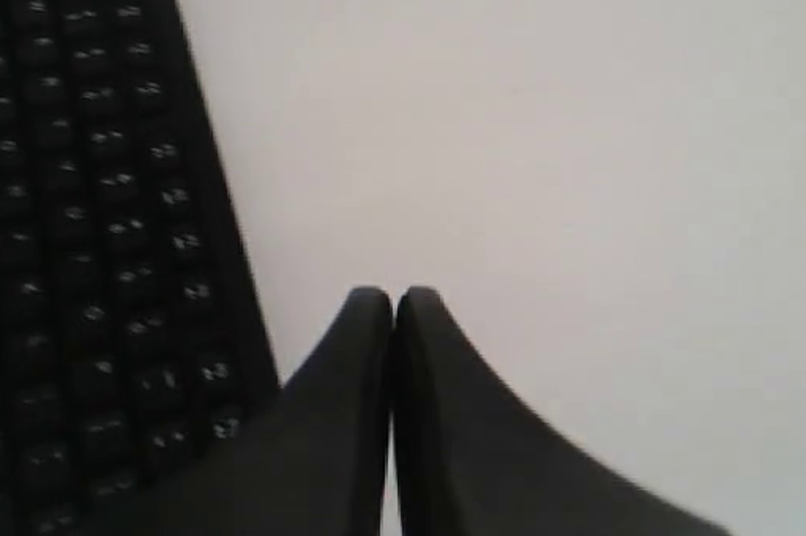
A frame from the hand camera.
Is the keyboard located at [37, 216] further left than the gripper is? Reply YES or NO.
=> YES
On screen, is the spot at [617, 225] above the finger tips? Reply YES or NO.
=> YES
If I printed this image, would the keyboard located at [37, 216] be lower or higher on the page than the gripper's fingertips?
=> higher
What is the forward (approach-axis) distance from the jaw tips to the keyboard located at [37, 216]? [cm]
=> 16.3 cm
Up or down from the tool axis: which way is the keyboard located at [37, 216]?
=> down
